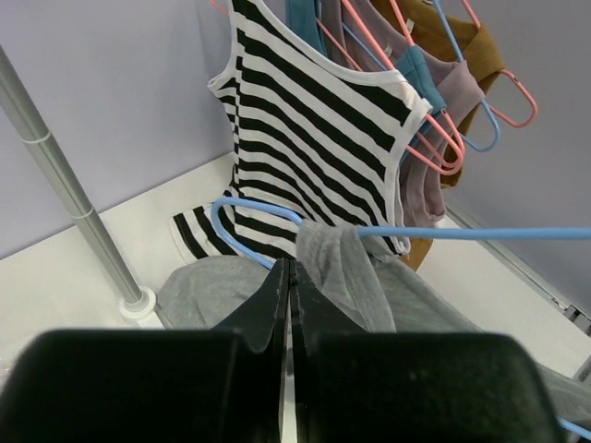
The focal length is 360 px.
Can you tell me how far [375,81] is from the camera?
336mm

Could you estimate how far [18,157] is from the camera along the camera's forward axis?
1.645 feet

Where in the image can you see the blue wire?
(462,233)

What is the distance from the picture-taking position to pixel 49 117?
489mm

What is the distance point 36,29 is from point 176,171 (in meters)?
0.333

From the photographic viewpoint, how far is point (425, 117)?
32.3 cm

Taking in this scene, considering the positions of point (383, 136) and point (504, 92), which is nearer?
point (383, 136)

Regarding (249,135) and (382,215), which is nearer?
(382,215)

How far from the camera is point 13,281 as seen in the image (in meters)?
0.578

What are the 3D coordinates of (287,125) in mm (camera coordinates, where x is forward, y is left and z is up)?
(492, 13, 136)

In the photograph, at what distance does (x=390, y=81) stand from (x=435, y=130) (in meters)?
0.084

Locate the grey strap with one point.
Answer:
(342, 268)

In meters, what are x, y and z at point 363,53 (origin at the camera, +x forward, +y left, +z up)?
(0.475, -0.088, 0.228)

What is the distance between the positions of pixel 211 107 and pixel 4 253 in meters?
0.431

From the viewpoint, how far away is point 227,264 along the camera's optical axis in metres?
0.563

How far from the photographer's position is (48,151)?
290 millimetres

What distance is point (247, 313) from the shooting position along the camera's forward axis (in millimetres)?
92

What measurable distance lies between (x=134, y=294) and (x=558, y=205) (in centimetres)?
69.5

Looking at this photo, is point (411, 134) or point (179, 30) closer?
point (411, 134)
